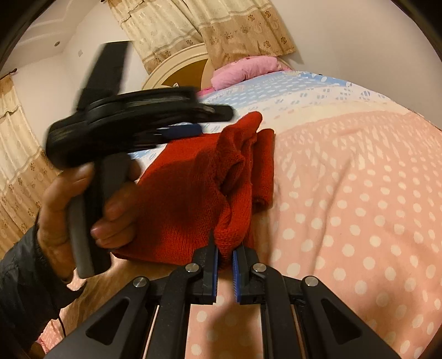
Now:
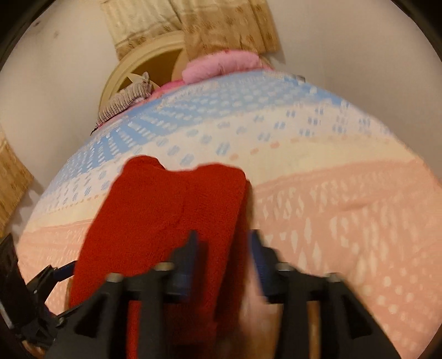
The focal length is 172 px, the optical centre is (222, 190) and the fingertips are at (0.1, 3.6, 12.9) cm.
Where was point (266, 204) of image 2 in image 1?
[287, 140]
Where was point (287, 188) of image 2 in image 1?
[300, 130]
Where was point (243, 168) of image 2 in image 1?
[269, 127]
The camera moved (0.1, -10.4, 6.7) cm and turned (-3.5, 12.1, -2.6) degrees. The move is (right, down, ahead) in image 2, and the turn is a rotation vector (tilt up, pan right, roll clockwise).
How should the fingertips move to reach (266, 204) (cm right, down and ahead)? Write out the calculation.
Same point in image 1: (287, 140)
Lens distortion: too large to triangulate
Estimated depth ≈ 18.2 cm
Right of the camera = (x - centre x) × depth / focal length = (266 - 222) × 18.2 / 172 = 4.7 cm
Down from the camera = (y - centre y) × depth / focal length = (204 - 190) × 18.2 / 172 = 1.5 cm
From the fingertips = (right, down, depth) - fingertips = (4.7, 1.5, 18.2) - (0.1, 3.6, 12.9) = (4.6, -2.1, 5.3) cm
Is that point where the fingertips would close? no
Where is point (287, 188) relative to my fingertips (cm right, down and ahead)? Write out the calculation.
Same point in image 1: (300, 130)
Lens distortion: too large to triangulate
Estimated depth ≈ 18.8 cm
Right of the camera ≈ 7.5 cm
Down from the camera ≈ -0.2 cm
From the fingertips = (right, down, depth) - fingertips = (7.5, -0.2, 18.8) - (0.1, 3.6, 12.9) = (7.4, -3.8, 5.9) cm
Is that point where the fingertips would close? no
